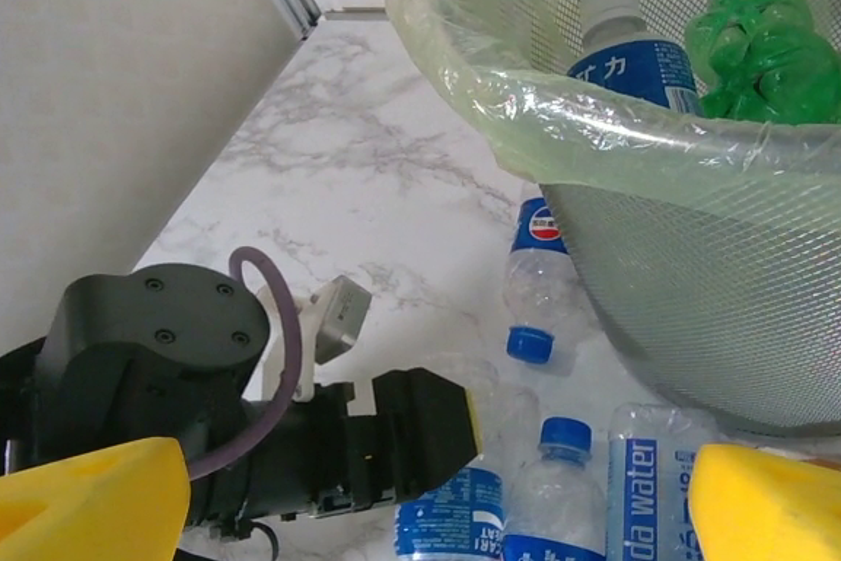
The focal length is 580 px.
Input: A robot ignoring depth compares the image sizes of the blue-labelled bottle located at (633, 59) and the Pepsi-labelled bottle located at (545, 279). Would it overestimate or underestimate the true size of the Pepsi-labelled bottle located at (545, 279) relative to the blue-labelled bottle located at (633, 59)?
Output: underestimate
Input: Compared with panning left, does panning the camera right carry less or more chance of the bin located at (553, 115) blocking the middle of the view?
Output: more
Input: Under the convention that brightness falls off with distance from the lens in a depth image, which object shows up more dimly, the blue-labelled bottle located at (633, 59) or the Pepsi-labelled bottle located at (545, 279)?
Output: the Pepsi-labelled bottle
Input: To slip past the blue-labelled bottle located at (633, 59) without contact, should the gripper travel along the right or left part of the frame?
Output: left
